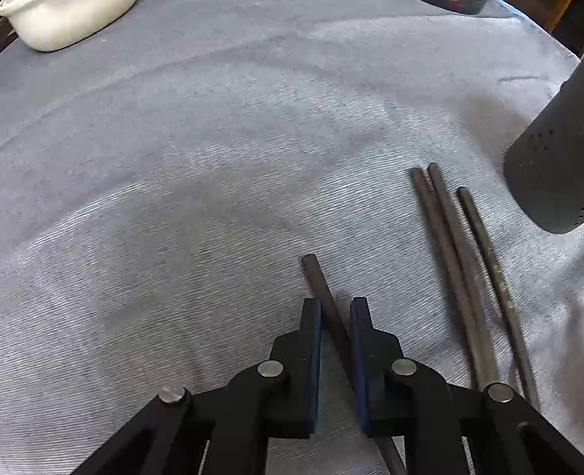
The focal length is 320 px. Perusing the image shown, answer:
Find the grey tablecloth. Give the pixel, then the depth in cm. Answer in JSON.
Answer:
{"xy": [175, 181], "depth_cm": 15.4}

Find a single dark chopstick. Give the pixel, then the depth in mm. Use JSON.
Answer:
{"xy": [318, 285], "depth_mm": 135}

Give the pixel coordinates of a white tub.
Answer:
(72,1)

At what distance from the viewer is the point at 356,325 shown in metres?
0.104

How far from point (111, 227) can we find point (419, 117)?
0.631 feet

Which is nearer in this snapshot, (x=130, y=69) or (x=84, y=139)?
(x=84, y=139)

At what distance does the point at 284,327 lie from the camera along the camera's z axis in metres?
0.128

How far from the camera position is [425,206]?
0.151 meters

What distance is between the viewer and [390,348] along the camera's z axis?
0.089 metres

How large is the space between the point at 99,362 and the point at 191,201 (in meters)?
0.090

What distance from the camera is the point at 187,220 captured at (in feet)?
0.478

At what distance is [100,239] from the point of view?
5.49 inches

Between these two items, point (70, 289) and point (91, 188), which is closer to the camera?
point (70, 289)

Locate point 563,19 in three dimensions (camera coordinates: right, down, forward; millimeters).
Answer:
(1724, -1439, 1090)

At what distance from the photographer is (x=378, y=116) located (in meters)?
0.179

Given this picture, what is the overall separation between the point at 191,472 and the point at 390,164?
6.43 inches

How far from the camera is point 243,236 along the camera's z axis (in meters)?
0.144

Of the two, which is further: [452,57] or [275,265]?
[452,57]

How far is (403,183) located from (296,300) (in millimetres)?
84

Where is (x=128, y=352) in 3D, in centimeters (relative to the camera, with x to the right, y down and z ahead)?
(-7.3, 5.0, 11.9)
